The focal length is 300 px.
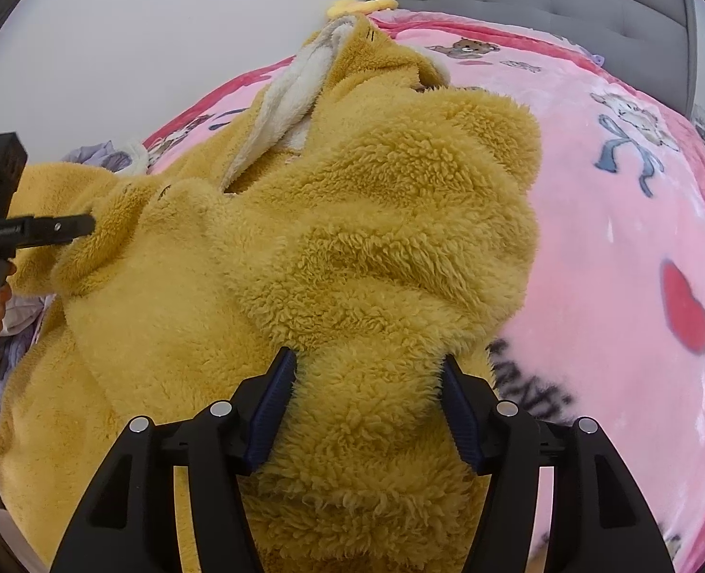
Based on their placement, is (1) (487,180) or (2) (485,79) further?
(2) (485,79)

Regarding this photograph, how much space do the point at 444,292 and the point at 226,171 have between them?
22.9 centimetres

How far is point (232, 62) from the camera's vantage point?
81.0cm

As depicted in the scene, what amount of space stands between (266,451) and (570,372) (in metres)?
0.152

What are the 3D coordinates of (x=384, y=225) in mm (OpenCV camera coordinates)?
(12, -23, 109)

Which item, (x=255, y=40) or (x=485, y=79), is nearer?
(x=485, y=79)

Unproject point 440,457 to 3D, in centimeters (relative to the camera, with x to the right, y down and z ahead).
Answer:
(3.1, 6.1, 8.9)

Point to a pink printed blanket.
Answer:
(628, 227)

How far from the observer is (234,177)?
249 mm

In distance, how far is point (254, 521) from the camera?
0.079 metres

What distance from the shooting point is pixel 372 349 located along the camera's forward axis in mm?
105

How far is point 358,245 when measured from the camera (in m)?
0.111

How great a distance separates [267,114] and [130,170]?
0.312m

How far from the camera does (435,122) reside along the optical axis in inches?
4.25

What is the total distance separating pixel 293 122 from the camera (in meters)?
0.295

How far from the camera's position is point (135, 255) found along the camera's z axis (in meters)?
0.191

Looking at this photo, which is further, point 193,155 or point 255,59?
point 255,59

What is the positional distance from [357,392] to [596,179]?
11.51 inches
